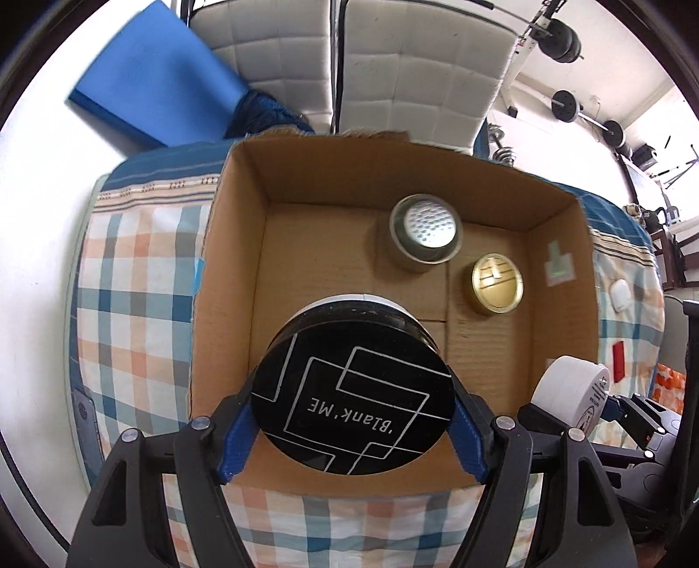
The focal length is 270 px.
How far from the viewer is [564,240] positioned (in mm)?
217

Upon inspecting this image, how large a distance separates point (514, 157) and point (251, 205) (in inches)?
54.69

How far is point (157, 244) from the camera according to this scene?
0.852ft

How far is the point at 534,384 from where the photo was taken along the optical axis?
24.9 centimetres

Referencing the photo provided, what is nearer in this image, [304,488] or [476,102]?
[304,488]

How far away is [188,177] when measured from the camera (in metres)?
0.274

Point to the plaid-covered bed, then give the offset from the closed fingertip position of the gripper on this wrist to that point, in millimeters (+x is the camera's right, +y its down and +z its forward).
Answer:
(131,284), offset (-271, -50, 122)

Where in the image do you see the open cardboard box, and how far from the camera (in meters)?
(245, 245), 0.222 meters

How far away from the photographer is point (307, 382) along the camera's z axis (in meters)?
0.088

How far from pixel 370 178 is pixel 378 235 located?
6.7cm

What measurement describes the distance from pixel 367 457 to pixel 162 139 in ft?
2.031

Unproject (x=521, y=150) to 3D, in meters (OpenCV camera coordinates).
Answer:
(1.011, -0.857, 1.165)

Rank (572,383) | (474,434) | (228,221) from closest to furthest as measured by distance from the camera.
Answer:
(474,434), (572,383), (228,221)

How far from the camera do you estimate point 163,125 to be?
0.364 metres

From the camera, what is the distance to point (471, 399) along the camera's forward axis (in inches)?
3.29

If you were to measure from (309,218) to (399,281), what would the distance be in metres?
0.114

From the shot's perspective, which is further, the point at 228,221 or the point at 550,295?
the point at 550,295

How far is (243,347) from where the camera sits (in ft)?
0.762

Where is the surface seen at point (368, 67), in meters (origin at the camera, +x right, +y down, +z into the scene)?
(0.042, -0.501, 0.425)

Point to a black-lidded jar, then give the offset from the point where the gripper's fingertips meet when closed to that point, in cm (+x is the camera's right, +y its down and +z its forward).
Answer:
(354, 393), offset (0.2, -0.1, -4.2)
